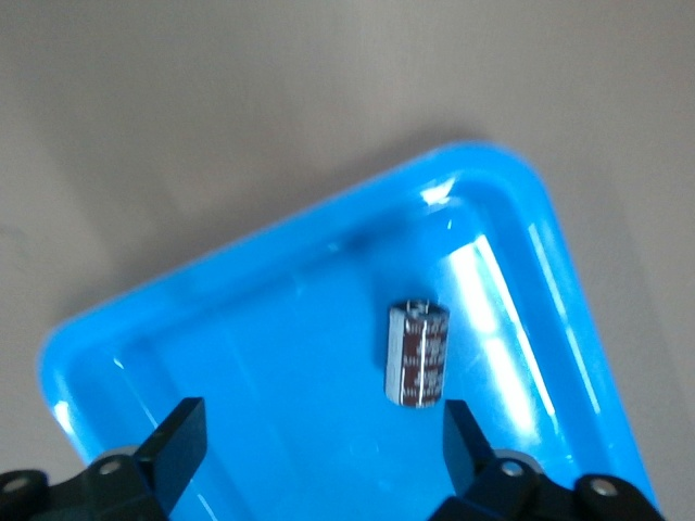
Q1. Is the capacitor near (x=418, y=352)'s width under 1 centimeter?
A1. no

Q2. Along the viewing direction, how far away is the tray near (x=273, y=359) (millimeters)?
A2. 230 millimeters, roughly.

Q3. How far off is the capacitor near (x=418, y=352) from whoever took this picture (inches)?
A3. The capacitor near (x=418, y=352) sits about 7.7 inches away.

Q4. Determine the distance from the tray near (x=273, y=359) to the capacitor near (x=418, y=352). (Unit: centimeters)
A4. About 8.3 centimeters apart.

